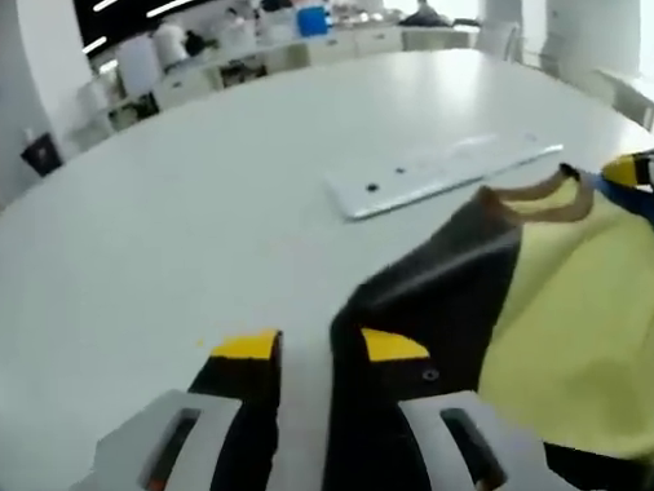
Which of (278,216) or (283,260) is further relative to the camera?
(278,216)

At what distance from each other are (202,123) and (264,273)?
1.282 ft

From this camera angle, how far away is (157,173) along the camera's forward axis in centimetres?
31.3

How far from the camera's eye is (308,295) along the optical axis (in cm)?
16.0

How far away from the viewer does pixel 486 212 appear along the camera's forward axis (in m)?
0.169

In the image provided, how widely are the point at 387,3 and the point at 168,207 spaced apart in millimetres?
6428

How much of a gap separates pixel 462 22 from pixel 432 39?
4.095 ft

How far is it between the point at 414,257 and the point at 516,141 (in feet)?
0.731

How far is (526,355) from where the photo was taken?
103 millimetres

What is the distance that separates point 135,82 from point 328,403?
218.6 centimetres

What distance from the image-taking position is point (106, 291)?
0.179m

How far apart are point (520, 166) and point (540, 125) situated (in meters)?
0.144

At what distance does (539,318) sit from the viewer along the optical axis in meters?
0.113

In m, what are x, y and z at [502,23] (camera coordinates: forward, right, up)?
(1.323, 1.477, 1.726)

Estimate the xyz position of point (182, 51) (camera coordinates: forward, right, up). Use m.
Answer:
(2.739, -2.027, 2.679)

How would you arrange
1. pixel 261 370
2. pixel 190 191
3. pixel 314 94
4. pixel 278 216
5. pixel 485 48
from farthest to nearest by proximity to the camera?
pixel 485 48
pixel 314 94
pixel 190 191
pixel 278 216
pixel 261 370

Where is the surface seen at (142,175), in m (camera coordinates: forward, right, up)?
(0.322, -0.265, 0.095)

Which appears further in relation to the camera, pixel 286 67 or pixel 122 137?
pixel 286 67

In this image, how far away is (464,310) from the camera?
12.7cm

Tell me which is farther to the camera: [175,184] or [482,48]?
[482,48]

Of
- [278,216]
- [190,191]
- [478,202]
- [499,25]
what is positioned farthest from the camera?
[499,25]

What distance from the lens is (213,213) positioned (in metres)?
0.228

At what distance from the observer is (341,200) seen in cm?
21.3
